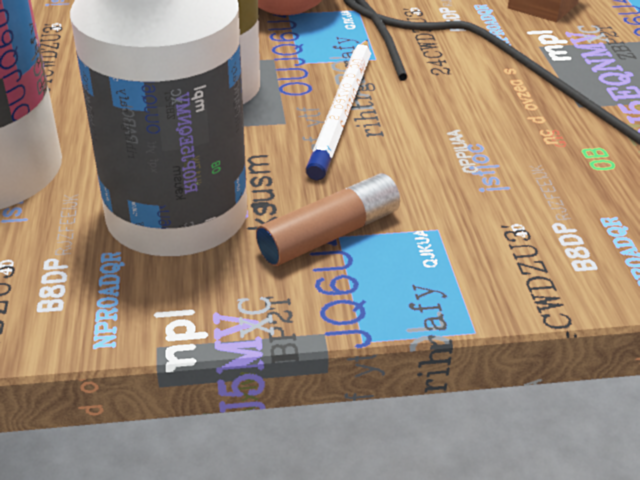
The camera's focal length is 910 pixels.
The battery at (327, 219) — real length in cm?
about 6.7 cm
Before I do anything, I need to know how wide the battery at (327, 219) is. Measure in cm.
about 1.8 cm
How far into the scene is the pencil at (338, 114), counting from the camera in cm?
about 45.7 cm
The battery at (327, 219) — depth in cm?
about 38.1 cm
